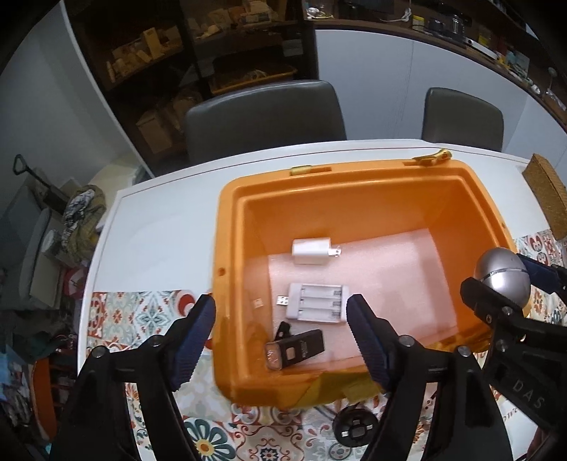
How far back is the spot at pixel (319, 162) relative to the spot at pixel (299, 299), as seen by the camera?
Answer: 15.0 cm
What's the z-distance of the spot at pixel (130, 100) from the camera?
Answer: 66.9 cm
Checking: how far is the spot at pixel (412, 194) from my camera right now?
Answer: 21.3 cm
